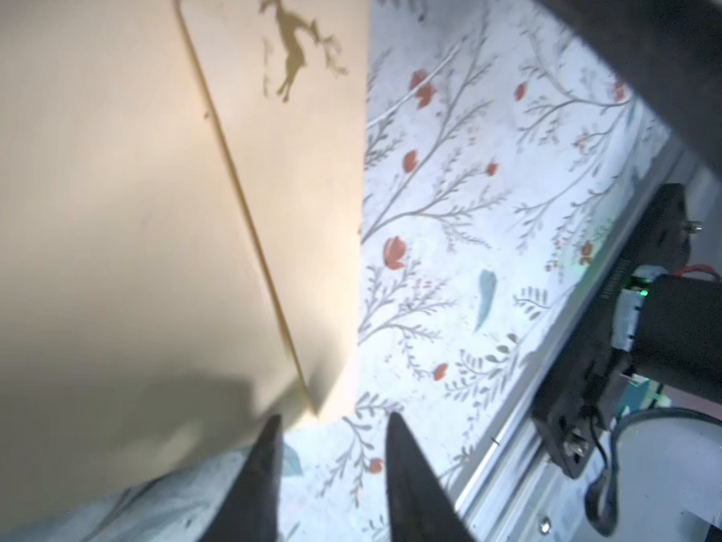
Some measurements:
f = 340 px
What is the lateral distance, with direction, from the gripper tips to the tan envelope at (58,199)? Give it in metres.
Answer: 0.058 to the left
How far to the left or right of where the gripper is pointing is the small gold deer at (297,50)? Give it in metres.
Answer: 0.009 to the left
In the end effector frame, what up/down move lines me up with the tan envelope at (58,199)? Give it in metres.
Answer: 0.062 up
